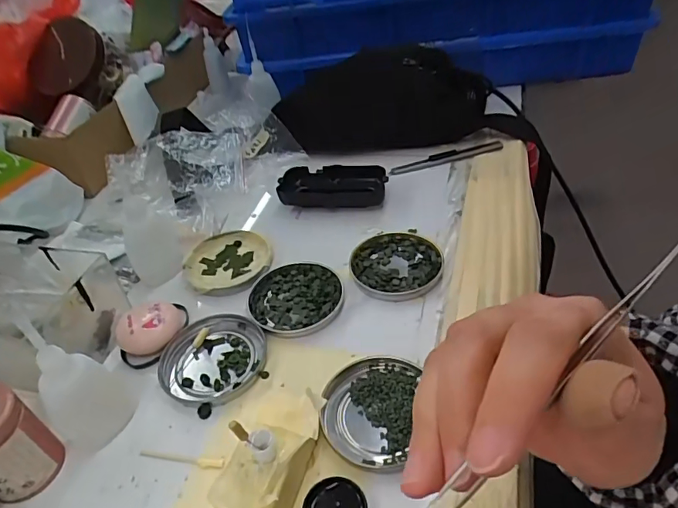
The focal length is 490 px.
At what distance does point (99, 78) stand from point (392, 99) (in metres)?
0.364

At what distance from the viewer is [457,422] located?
156 millimetres

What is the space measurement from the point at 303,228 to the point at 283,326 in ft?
0.499

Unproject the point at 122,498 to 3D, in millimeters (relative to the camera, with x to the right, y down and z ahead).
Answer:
(-133, 150, 301)

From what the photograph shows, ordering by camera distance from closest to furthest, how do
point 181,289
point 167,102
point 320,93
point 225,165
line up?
1. point 181,289
2. point 225,165
3. point 320,93
4. point 167,102

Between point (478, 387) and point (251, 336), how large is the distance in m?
0.261

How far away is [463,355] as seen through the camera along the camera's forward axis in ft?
0.535

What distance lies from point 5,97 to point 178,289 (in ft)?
1.274

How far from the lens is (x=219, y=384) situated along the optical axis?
0.354 metres

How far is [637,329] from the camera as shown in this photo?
0.784 ft

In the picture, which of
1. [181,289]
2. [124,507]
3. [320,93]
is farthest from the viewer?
[320,93]

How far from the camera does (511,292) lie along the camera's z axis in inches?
15.60

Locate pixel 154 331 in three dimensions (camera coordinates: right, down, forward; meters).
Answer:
(-0.142, 0.060, 0.378)

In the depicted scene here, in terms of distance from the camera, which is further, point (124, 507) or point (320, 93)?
point (320, 93)

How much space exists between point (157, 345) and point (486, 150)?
402 mm

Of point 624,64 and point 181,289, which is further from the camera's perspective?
point 624,64

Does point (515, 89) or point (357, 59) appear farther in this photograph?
point (515, 89)

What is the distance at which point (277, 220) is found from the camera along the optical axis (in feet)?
1.671

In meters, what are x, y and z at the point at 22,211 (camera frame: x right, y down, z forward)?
(-0.312, -0.041, 0.482)

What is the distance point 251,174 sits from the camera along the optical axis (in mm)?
574

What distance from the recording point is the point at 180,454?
0.319m

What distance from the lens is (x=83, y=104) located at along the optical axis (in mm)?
577

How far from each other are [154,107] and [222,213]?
0.235 meters
